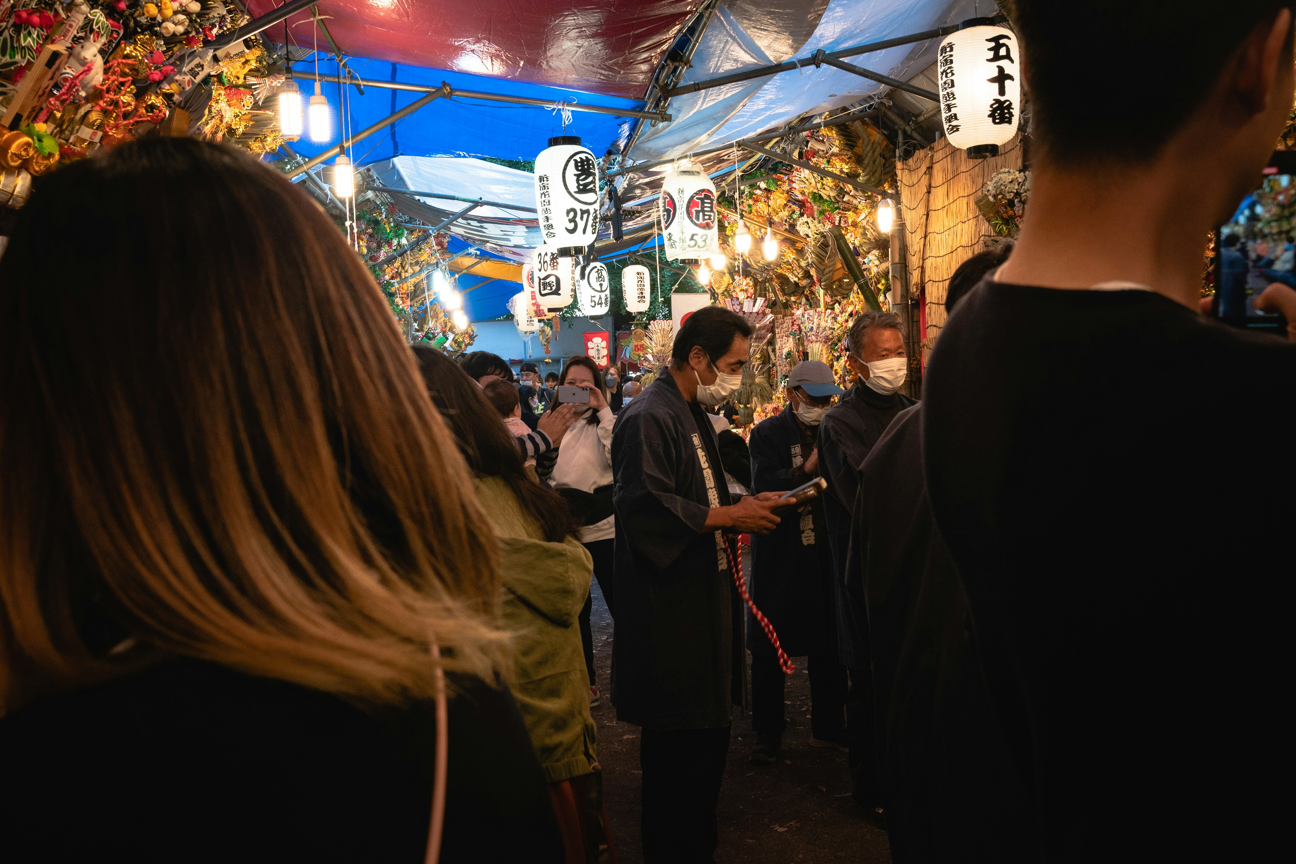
Question: For this image, determine the depth of the red and white braided cord @ [752, 605]. Reply in plain English.
Answer: The distance from the camera to the red and white braided cord @ [752, 605] comes out to 3.89 meters.

Question: Say the depth of the man wearing white face mask @ [839, 503]. Reply in plain English.
Answer: The man wearing white face mask @ [839, 503] appears at a camera distance of 4.02 meters.

Question: how long is the thing, the woman holding smartphone @ [589, 485]
Reply in plain English.
Answer: At full length, the woman holding smartphone @ [589, 485] measures close to 1.47 meters.

